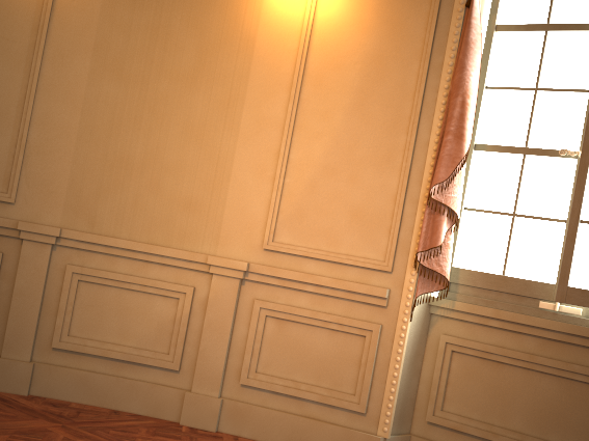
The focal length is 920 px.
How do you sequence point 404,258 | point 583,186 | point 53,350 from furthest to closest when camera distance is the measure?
1. point 53,350
2. point 404,258
3. point 583,186

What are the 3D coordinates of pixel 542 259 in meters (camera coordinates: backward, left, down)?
(-4.38, -1.19, 0.19)

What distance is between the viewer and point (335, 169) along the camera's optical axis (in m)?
4.72

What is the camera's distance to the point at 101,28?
16.1 feet

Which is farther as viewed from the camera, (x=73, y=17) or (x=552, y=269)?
(x=73, y=17)

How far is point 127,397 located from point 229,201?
3.79 feet

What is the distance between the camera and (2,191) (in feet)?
15.9

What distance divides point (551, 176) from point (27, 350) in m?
2.80

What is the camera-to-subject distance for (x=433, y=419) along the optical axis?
4.59m

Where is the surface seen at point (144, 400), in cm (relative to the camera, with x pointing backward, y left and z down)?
(-482, 78, 94)

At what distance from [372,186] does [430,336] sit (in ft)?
2.72

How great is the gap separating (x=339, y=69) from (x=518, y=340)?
164 cm

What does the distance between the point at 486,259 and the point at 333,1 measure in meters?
1.55

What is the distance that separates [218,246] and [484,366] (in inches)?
58.8

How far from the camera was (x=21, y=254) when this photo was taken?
4815 millimetres

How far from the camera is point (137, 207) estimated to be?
490 cm

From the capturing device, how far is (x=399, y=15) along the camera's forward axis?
15.4 ft

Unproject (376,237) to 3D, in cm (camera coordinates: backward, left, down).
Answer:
(-461, -41, 8)

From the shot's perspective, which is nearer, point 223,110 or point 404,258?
point 404,258

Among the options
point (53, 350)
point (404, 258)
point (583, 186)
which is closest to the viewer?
point (583, 186)

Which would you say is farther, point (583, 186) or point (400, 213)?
point (400, 213)

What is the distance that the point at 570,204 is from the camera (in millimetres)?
4311

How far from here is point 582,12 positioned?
4.43 meters
